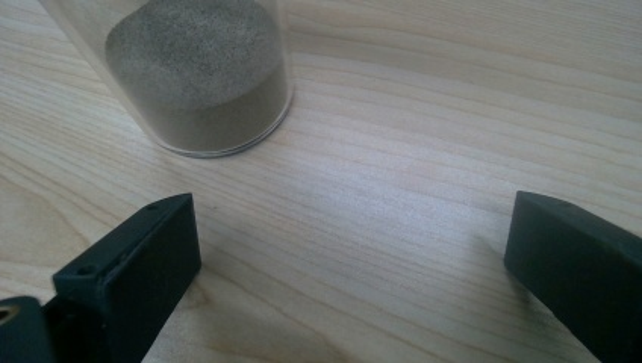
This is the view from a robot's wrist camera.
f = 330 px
(1) The point at (214, 168) is how far from the camera?
[A] 69 mm [B] 475 mm [C] 131 mm [D] 250 mm
Solution: [C] 131 mm
(2) How far does the point at (435, 148) sit from the point at (21, 27)?
[A] 223 mm [B] 48 mm [C] 103 mm [D] 481 mm
Solution: [A] 223 mm
(3) The point at (471, 21) vs the point at (358, 269): how much deeper into the scene is the first?
[A] 60 mm [B] 33 mm
Solution: [A] 60 mm
(4) What's the depth of the point at (161, 244) in this frame?
[A] 33 mm [B] 70 mm
Solution: [B] 70 mm
(5) Distance of the point at (21, 27) from the lens?
[A] 97 mm [B] 580 mm [C] 320 mm [D] 176 mm
Solution: [D] 176 mm
(6) From where this photo was taken, how far away is the point at (554, 88)?
[A] 147 mm [B] 76 mm
Solution: [A] 147 mm
(7) Give the depth of the point at (435, 148) relative to the camera.
[A] 133 mm [B] 544 mm [C] 340 mm [D] 212 mm
Solution: [A] 133 mm
(8) Checking: how far is the point at (554, 88) from the point at (358, 269)?
[A] 79 mm [B] 50 mm [C] 32 mm [D] 123 mm
Solution: [D] 123 mm
